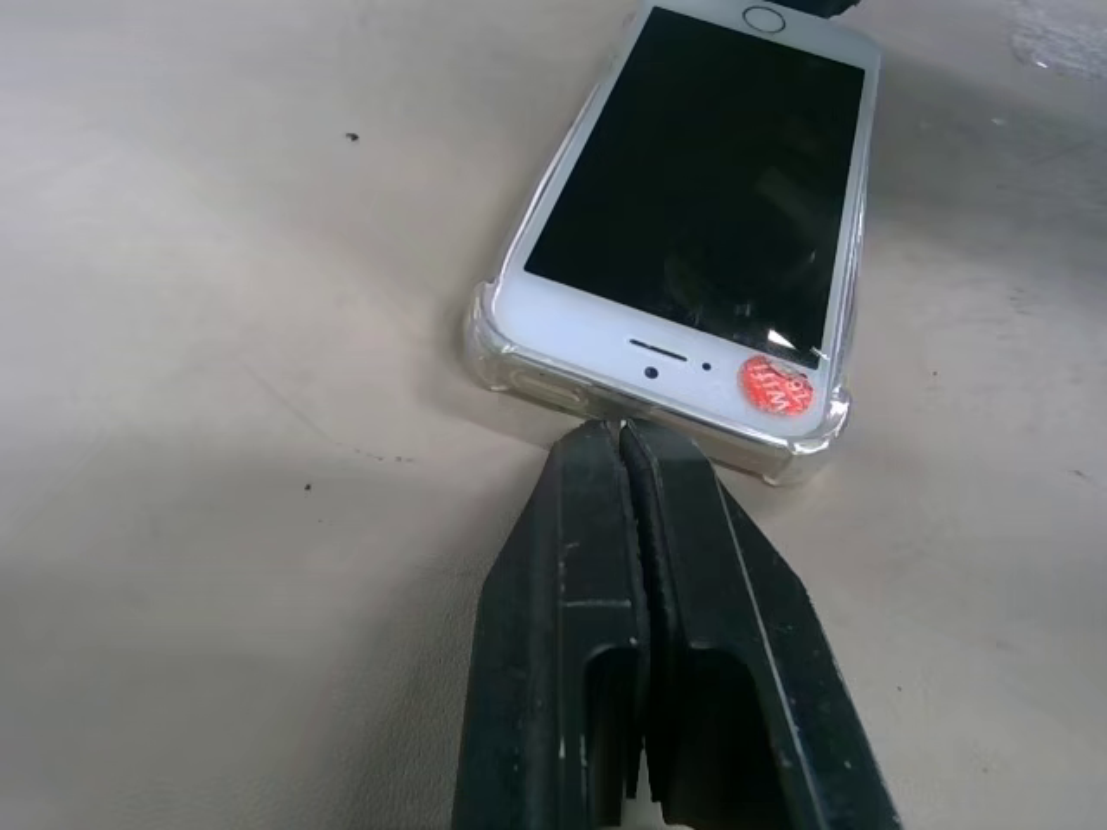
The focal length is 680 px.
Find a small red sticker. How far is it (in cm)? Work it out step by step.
Position in the image: (779, 386)
Endpoints: (739, 371), (808, 407)
Apparent span = sqrt((808 - 739)^2 + (407 - 371)^2) = 78 px
True span ≈ 1.2 cm
Distance = focal length * true span / apparent span = 680 * 1.2 / 78 = 10.5 cm
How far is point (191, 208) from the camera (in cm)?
12.1
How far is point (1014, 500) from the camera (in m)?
0.112
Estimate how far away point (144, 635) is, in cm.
8.6
